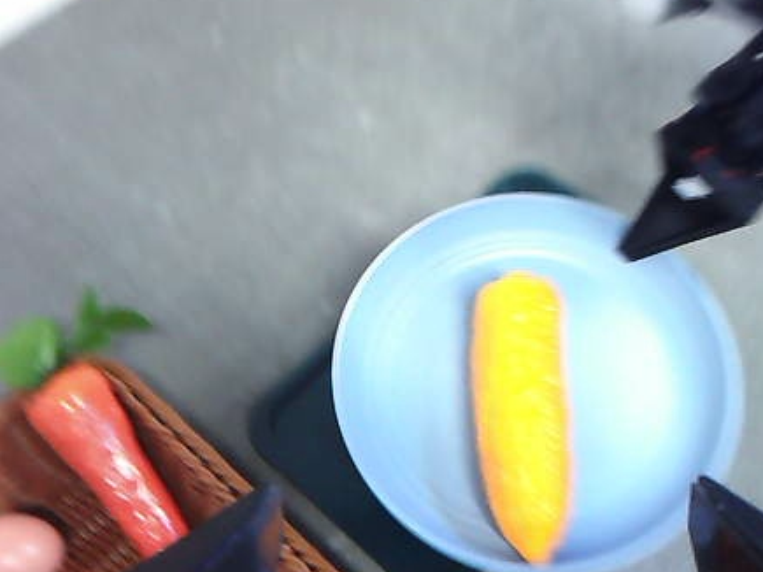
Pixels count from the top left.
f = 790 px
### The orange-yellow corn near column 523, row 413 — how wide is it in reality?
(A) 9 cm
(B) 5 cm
(B) 5 cm

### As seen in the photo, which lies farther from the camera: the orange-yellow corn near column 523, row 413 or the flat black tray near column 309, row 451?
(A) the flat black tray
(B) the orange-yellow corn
(A) the flat black tray

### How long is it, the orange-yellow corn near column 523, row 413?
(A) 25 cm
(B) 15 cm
(B) 15 cm

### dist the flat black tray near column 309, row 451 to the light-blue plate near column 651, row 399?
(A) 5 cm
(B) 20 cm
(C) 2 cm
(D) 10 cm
(B) 20 cm

